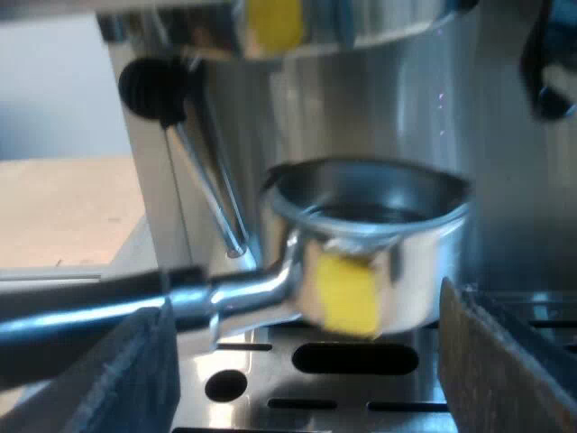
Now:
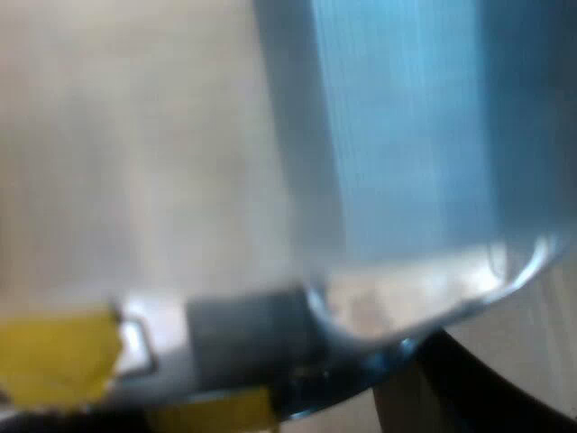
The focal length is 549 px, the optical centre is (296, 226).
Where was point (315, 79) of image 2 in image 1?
out of view
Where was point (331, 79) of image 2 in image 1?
out of view
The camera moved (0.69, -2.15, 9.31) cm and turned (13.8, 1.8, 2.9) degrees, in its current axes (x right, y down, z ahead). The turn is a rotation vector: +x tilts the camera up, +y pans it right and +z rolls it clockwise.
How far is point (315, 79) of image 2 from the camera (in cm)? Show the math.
Match in image 1: out of view, so can't triangulate
Depth ≈ 16.1 cm
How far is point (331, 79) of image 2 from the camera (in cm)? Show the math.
Match in image 1: out of view, so can't triangulate
Depth ≈ 16.1 cm
